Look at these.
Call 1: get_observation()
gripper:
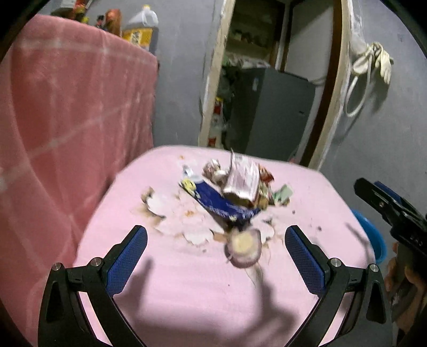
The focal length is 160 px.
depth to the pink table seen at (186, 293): 118 millimetres.
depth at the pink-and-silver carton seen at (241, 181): 224 millimetres.
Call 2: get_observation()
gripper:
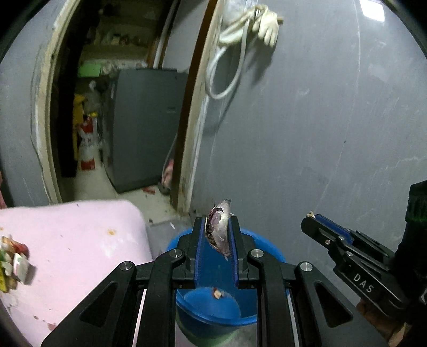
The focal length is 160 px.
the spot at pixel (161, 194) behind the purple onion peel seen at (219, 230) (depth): 1045 millimetres.
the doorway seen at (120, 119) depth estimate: 796 millimetres.
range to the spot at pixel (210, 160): 908 millimetres.
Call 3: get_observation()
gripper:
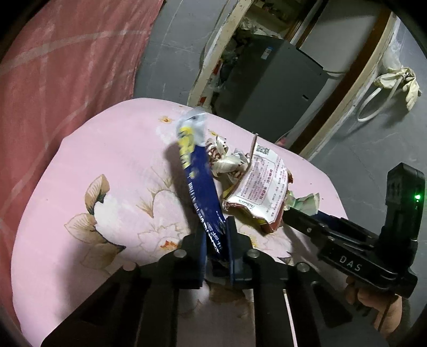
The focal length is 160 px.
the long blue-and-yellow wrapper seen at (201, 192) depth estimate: 115 millimetres.
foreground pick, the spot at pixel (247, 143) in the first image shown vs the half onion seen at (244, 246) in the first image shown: The half onion seen at (244, 246) in the first image shown.
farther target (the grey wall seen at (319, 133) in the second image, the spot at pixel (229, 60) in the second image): The spot at pixel (229, 60) in the second image.
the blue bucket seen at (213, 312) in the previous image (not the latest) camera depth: 382 millimetres.
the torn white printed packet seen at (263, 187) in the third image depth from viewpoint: 129 millimetres.
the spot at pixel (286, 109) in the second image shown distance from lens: 535 millimetres.
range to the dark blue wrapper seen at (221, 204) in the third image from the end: 212 millimetres.
